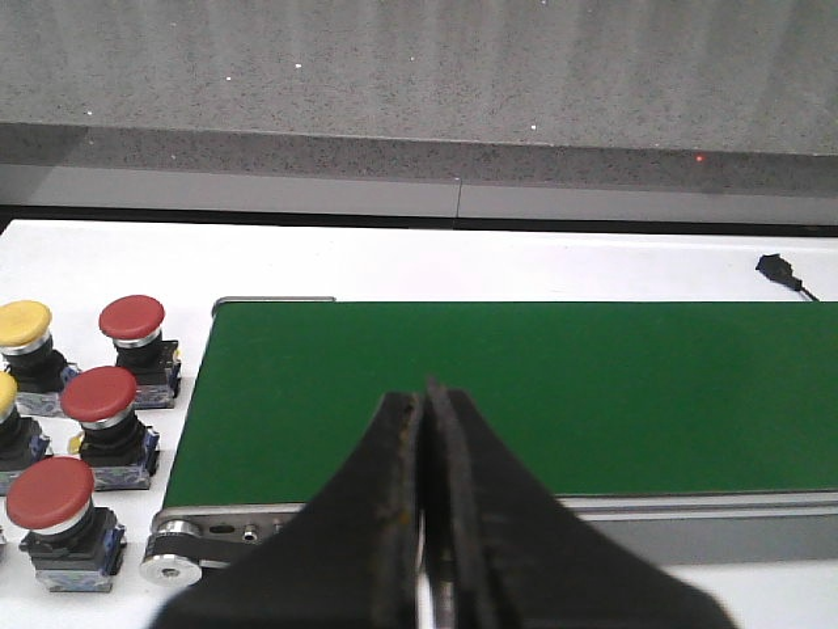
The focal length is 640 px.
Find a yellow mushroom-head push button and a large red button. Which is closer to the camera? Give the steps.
Yellow mushroom-head push button: pixel (42, 372), depth ≈ 41.1 cm
Large red button: pixel (100, 392), depth ≈ 35.4 cm
Depths: 35.4 < 41.1
Answer: large red button
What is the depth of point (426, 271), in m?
0.576
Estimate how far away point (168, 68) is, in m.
0.637
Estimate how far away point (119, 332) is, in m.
0.392
